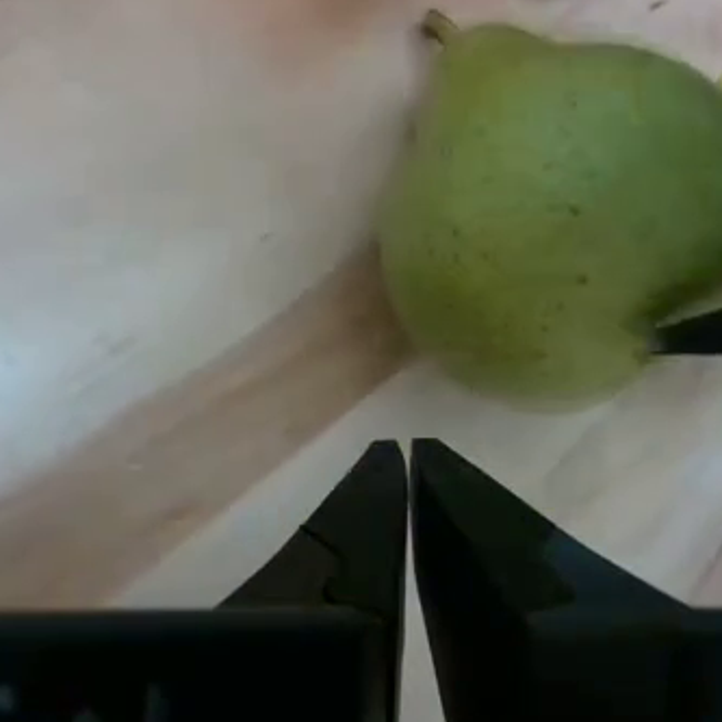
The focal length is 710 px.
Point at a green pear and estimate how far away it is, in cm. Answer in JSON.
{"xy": [582, 200], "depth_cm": 12.2}
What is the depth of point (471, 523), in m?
0.08
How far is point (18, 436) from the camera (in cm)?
13.2
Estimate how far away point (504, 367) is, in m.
0.13
